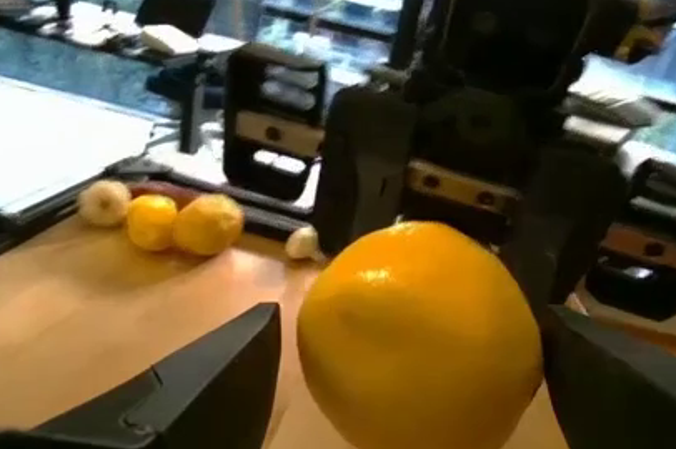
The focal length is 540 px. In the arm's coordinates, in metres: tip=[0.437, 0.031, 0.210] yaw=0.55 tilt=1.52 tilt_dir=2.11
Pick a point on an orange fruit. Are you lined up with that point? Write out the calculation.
Orange fruit: at (418, 330)
Where the gripper would land, going straight down: (412, 330)
Gap right in the picture ~ -0.002 m
Gap up in the picture ~ -0.013 m
Picture right, in the arm's axes = (cos(yaw), sin(yaw)) = (cos(0.55), sin(0.55)) = (0.853, 0.523)
Picture up, in the arm's axes = (-sin(yaw), cos(yaw)) = (-0.523, 0.853)
Move = gap right * picture right + gap up * picture up = -0.002 * (0.853, 0.523) + (-0.013) * (-0.523, 0.853) = (0.005, -0.012) m
Goal = tip + move = (0.437, 0.031) + (0.005, -0.012) = (0.442, 0.019) m
Length of the move = sqrt(0.005**2 + (-0.012)**2) = 0.013 m
Lined up (within 0.02 m)? 0.013 < 0.02, so yes
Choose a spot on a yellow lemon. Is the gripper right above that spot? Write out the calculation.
Yellow lemon: at (208, 228)
Where the gripper would land, going straight down: (412, 330)
Gap right in the picture ~ -0.130 m
Gap up in the picture ~ 0.396 m
Picture right, in the arm's axes = (cos(yaw), sin(yaw)) = (cos(0.55), sin(0.55)) = (0.853, 0.523)
Picture up, in the arm's axes = (-sin(yaw), cos(yaw)) = (-0.523, 0.853)
Move = gap right * picture right + gap up * picture up = -0.130 * (0.853, 0.523) + 0.396 * (-0.523, 0.853) = (-0.318, 0.270) m
Goal = tip + move = (0.437, 0.031) + (-0.318, 0.270) = (0.119, 0.301) m
Length of the move = sqrt((-0.318)**2 + 0.270**2) = 0.417 m
Lined up (within 0.02 m)? 0.417 >= 0.02, so no
